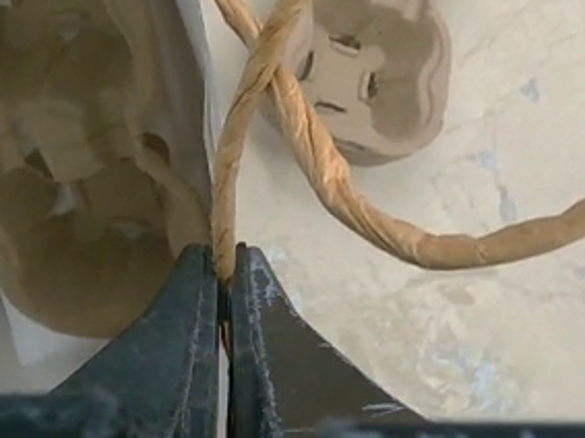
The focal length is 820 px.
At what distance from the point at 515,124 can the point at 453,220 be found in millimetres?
91

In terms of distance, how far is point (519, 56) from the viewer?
60.2 centimetres

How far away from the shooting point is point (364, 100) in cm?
50.4

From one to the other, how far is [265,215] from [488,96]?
195mm

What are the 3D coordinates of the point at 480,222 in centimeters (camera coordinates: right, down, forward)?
(12.8, 0.1, 56.9)

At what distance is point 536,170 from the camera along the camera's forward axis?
0.595 m

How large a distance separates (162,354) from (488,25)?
21.62 inches

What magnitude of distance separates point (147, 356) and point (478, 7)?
0.551 m

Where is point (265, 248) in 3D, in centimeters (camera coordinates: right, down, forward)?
(-1.7, 1.8, 50.5)

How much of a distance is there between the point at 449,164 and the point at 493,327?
0.373 feet

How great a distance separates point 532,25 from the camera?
610mm

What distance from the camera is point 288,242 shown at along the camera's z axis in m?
0.511

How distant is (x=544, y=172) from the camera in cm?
59.8

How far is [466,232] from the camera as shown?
22.19 inches

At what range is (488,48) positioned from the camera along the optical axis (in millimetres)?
592

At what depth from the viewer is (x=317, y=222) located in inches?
20.50

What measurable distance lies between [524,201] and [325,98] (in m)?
0.180

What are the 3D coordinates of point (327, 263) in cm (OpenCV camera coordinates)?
(2.2, 2.7, 52.0)
